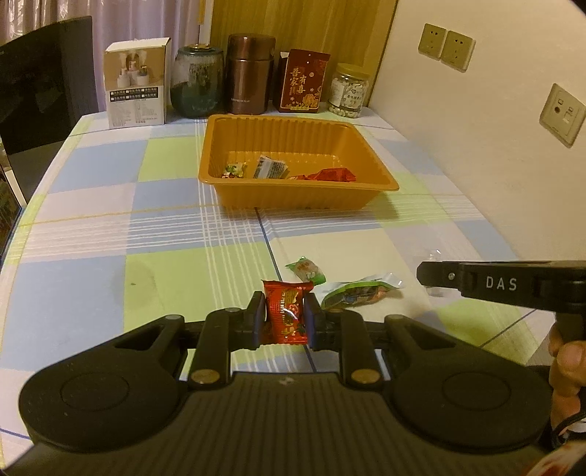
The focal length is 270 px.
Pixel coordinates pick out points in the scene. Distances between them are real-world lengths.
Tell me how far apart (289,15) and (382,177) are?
505mm

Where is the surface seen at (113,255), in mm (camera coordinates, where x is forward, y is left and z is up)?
(284, 209, -28)

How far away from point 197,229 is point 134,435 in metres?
0.318

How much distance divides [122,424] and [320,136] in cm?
51.8

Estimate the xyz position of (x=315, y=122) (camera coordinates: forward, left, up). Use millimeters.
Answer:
(480, -53, 204)

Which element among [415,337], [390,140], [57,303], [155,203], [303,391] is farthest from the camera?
[390,140]

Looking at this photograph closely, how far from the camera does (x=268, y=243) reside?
0.346 meters

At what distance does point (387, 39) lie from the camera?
25.17 inches

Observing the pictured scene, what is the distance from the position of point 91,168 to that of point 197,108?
27.1 cm

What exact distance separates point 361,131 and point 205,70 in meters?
0.403

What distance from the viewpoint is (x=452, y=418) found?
0.040 meters

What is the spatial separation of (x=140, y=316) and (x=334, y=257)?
0.239 m

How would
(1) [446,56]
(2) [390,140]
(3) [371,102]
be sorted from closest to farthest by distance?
(1) [446,56]
(2) [390,140]
(3) [371,102]

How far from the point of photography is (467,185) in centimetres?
51.8

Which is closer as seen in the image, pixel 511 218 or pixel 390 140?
pixel 511 218

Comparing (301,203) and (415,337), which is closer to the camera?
(415,337)

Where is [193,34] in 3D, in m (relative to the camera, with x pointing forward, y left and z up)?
(1.062, 0.471, 1.002)

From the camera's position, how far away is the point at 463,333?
27.9cm

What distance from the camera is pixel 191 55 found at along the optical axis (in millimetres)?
461

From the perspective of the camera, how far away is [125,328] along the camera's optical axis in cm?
22.9

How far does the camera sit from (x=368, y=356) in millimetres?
69

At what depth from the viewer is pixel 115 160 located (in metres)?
0.412

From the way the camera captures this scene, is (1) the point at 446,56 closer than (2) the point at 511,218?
No
